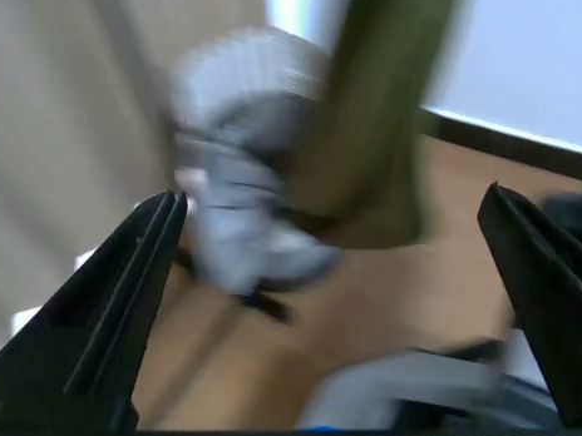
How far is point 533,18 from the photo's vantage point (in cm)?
97.0

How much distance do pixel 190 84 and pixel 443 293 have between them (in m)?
0.74

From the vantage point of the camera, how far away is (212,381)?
86.0 cm

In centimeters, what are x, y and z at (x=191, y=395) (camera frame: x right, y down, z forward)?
(-20.5, 36.6, 84.3)

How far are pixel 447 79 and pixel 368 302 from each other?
0.70 m

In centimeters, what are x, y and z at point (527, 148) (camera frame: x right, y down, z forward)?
(71.1, -21.0, 121.0)

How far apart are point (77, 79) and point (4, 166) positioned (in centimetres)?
20.6

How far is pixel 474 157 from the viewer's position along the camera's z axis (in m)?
1.27

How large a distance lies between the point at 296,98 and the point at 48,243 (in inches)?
24.96

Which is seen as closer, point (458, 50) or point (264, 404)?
point (264, 404)

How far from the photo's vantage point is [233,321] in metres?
0.94

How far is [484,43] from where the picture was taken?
1071 millimetres

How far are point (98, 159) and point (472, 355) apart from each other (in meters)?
0.82

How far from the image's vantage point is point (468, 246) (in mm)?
1064

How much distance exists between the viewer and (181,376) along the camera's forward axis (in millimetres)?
868

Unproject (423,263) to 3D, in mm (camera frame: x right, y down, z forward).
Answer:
(338, 117, 1037)

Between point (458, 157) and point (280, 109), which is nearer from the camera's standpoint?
point (280, 109)

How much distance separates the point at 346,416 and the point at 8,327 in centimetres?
73.7

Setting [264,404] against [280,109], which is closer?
[264,404]

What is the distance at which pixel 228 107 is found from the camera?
94.3 centimetres

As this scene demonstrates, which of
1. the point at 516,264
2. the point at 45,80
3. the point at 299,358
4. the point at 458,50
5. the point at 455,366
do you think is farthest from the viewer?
the point at 458,50

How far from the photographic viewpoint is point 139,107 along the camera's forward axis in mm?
937

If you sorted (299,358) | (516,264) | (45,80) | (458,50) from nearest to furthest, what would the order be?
(516,264) < (45,80) < (299,358) < (458,50)
